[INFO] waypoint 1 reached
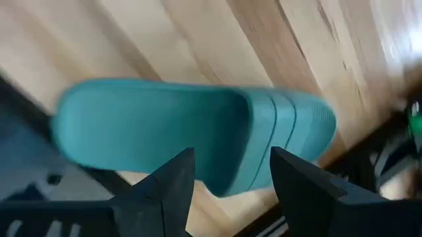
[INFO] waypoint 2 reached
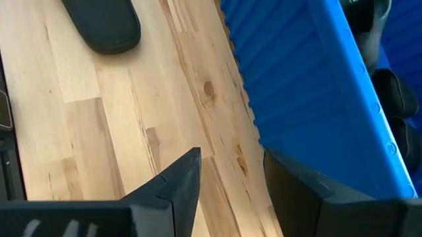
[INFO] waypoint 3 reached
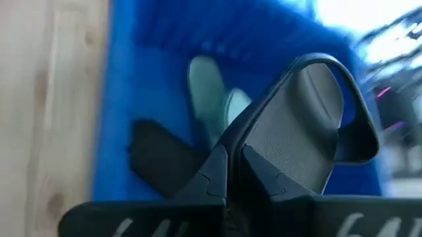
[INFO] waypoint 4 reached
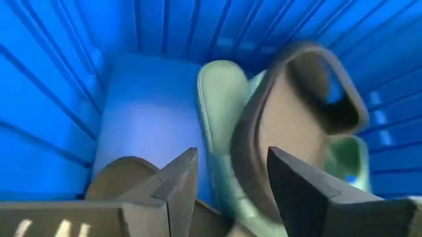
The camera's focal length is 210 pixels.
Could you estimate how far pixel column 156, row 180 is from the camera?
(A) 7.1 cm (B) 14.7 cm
A
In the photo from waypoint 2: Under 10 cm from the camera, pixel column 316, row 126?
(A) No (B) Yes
A
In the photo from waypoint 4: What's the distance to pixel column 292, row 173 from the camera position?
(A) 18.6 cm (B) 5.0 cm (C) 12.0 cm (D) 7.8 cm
D
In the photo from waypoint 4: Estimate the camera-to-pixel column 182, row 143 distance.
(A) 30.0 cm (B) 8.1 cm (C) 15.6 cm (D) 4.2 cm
A
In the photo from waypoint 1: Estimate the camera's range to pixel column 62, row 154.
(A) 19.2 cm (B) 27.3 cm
A
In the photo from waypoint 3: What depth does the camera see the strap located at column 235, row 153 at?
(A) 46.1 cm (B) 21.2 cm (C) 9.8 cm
C
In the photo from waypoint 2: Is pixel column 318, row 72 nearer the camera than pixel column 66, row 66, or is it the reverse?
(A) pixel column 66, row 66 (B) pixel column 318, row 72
B
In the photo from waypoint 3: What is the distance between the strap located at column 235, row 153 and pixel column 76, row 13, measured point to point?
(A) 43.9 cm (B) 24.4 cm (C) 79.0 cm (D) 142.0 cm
A
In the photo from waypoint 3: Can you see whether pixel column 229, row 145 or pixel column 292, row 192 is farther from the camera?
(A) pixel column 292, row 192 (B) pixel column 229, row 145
B
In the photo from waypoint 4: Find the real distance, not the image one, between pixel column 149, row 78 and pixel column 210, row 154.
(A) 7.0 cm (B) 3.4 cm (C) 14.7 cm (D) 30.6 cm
C
